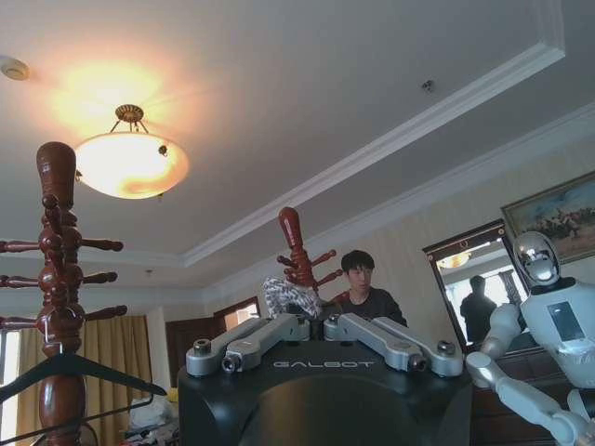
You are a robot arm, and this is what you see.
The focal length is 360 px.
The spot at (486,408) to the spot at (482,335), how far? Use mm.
Somewhere around 631mm.
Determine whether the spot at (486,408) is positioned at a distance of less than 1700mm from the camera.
no
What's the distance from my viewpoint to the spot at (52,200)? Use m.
I'd estimate 0.784m.
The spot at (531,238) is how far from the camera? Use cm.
Maybe 146.6cm.
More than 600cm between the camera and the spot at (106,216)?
no
